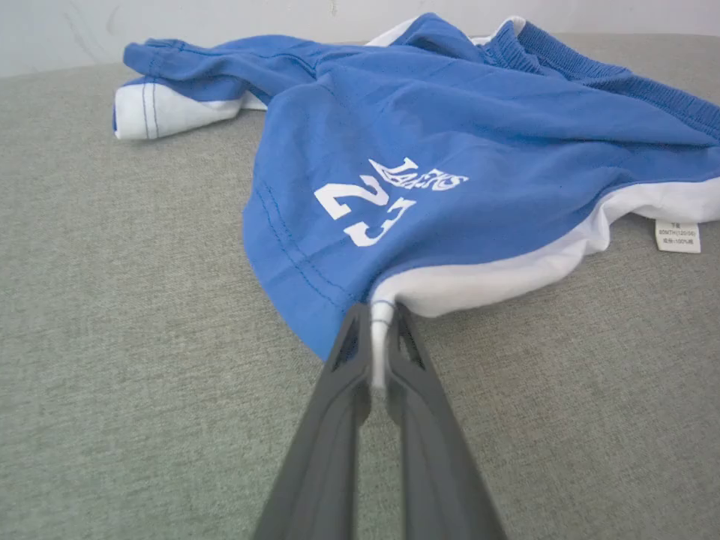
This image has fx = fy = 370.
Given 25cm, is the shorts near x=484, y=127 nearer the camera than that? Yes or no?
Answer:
Yes.
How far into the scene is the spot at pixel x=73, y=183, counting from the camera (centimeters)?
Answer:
20.1cm.
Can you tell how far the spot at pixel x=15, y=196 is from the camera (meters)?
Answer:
0.197m.
